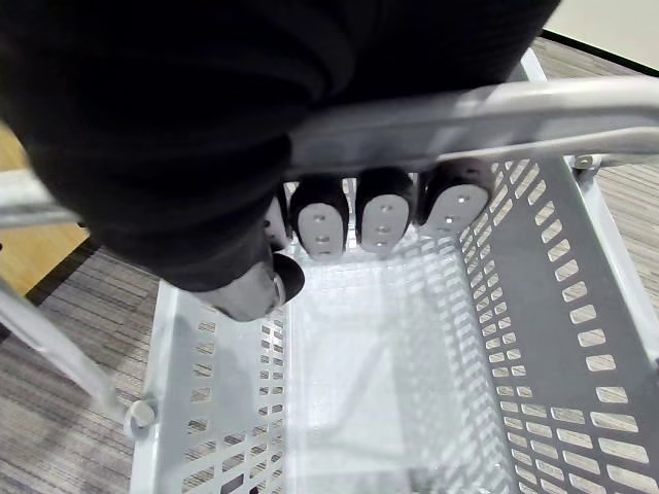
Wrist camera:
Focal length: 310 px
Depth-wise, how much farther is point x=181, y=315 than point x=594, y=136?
103 mm
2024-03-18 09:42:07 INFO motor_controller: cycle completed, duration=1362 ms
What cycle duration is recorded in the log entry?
The recorded cycle duration is 1362 ms.
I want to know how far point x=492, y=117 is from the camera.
67 mm
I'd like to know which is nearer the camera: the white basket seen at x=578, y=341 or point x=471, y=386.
the white basket seen at x=578, y=341
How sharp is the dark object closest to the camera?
Blurred and out of focus.
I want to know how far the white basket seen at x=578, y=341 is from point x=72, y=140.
237 mm
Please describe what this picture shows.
A black robotic hand with grey fingertip pads grips a pale handle above an empty, perforated plastic basket standing on a striped grey-brown floor.
